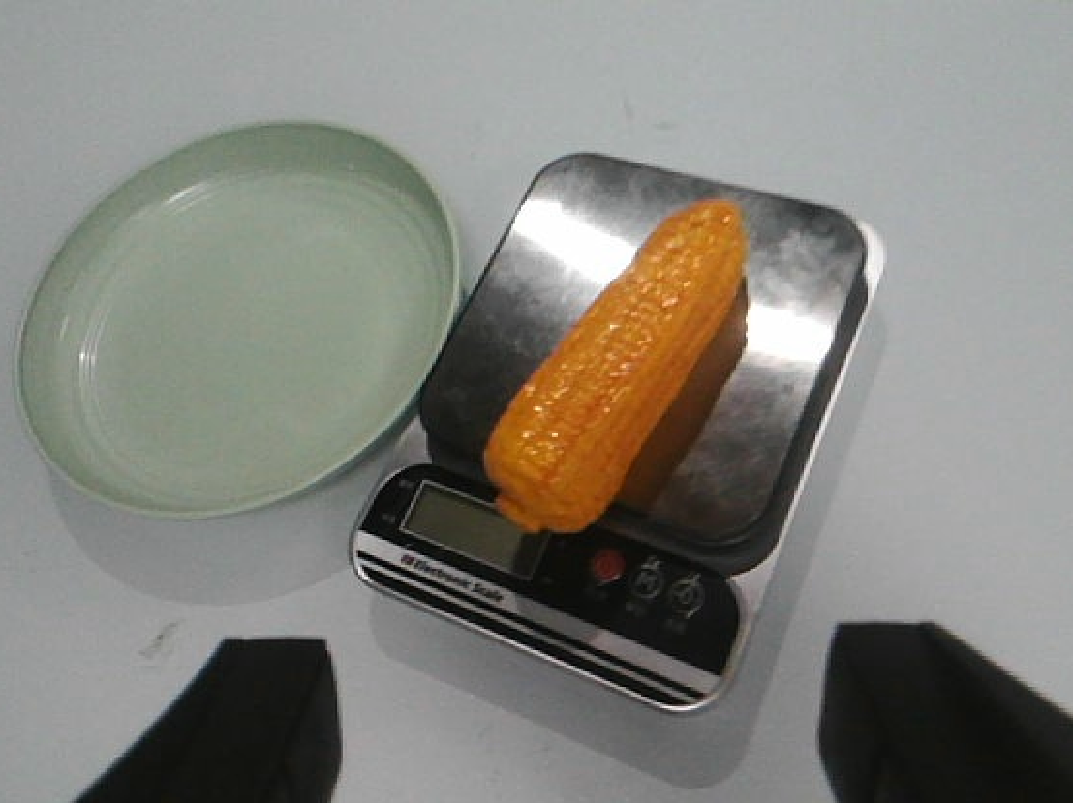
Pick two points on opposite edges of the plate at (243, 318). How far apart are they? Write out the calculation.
Real span ≈ 19.2 cm
Edges: (36, 439), (441, 203)
Span in pixels = √((441 − 36)² + (439 − 203)²) = 469 px
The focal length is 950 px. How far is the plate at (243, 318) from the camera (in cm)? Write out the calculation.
Distance = focal length × real span ÷ span in pixels = 950 × 19.2 ÷ 469 = 38.9 cm
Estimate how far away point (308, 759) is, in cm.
9.6
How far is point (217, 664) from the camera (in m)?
0.10
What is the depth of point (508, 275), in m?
0.37
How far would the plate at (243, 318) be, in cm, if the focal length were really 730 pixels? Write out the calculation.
Distance = focal length × real span ÷ span in pixels = 730 × 19.2 ÷ 469 = 29.9 cm
